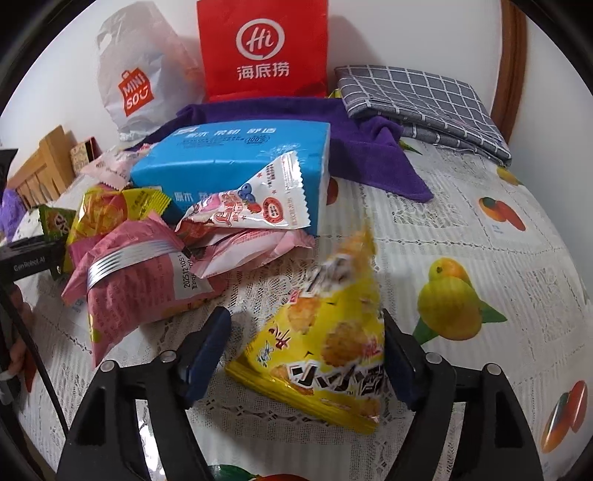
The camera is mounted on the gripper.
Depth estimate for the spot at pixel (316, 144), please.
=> Approx. 13.8 centimetres.
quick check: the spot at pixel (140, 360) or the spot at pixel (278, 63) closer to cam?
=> The spot at pixel (140, 360).
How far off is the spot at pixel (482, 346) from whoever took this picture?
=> Approx. 10.1 centimetres.
